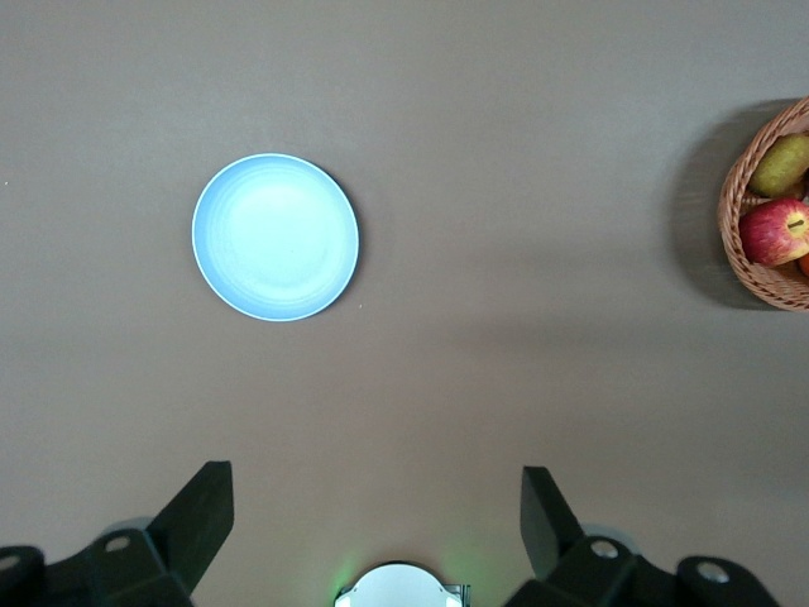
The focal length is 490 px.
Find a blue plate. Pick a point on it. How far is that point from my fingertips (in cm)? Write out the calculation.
Where the fingertips would meet: pixel (377, 494), depth ≈ 16.4 cm
Blue plate: pixel (274, 235), depth ≈ 60.0 cm
Ahead = object depth - fingertip depth = 60.0 - 16.4 = 43.6 cm
Right of the fingertips ≈ -15.3 cm
Down from the fingertips ≈ -15.2 cm
Total distance = √(ahead² + right² + down²) = √(43.6² + (-15.3)² + (-15.2)²) = 48.6 cm
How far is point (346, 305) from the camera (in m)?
0.625
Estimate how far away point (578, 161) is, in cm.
58.3
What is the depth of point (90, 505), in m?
0.697
